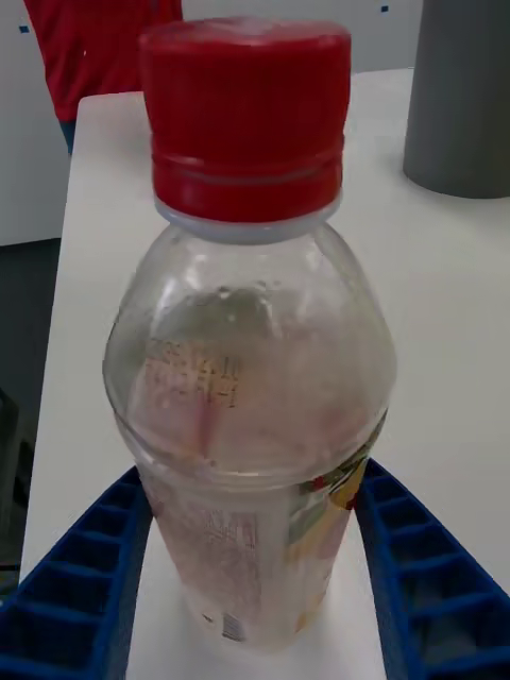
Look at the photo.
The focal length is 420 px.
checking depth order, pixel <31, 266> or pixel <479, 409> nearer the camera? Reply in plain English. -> Looking at pixel <31, 266> and pixel <479, 409>, the camera sits closer to pixel <479, 409>.
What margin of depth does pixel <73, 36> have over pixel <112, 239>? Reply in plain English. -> The front-to-back separation from pixel <112, 239> back to pixel <73, 36> is 43.3 cm.
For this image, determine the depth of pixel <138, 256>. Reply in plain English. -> The camera sees pixel <138, 256> at a depth of 39.0 cm.
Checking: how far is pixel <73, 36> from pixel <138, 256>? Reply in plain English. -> The distance from pixel <73, 36> to pixel <138, 256> is 75.9 cm.
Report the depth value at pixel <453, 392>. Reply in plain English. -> From the lens, pixel <453, 392> is about 27.4 cm away.
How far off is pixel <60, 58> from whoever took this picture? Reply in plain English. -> In camera coordinates, pixel <60, 58> has a depth of 88.2 cm.
